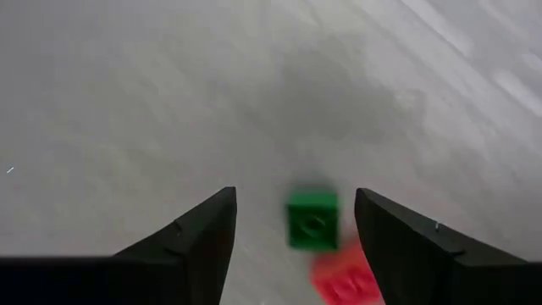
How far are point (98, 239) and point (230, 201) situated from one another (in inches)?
8.52

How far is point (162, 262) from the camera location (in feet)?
0.15

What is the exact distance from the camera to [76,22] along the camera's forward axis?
0.19 m

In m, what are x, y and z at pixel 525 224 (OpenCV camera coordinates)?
(0.148, 0.043, 0.159)

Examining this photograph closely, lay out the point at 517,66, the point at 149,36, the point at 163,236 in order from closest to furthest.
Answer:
the point at 163,236 → the point at 517,66 → the point at 149,36

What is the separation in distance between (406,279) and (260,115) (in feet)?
0.41

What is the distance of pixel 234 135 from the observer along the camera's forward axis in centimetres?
18.5

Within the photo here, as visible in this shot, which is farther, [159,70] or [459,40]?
[159,70]

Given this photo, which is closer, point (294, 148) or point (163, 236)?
point (163, 236)

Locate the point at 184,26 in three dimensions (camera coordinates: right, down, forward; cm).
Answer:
(-5.4, -7.8, 17.2)

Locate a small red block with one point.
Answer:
(347, 275)

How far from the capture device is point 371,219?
9.2 centimetres

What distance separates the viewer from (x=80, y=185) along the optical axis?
23.0 centimetres

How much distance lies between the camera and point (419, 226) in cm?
7.2

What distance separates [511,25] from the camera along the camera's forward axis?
134 millimetres

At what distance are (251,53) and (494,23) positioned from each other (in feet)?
0.41

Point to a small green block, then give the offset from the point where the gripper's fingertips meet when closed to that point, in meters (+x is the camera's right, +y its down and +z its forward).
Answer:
[312, 221], offset (0.015, 0.023, 0.057)

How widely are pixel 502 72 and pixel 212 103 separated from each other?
0.16 m

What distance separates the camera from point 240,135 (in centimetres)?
18.4
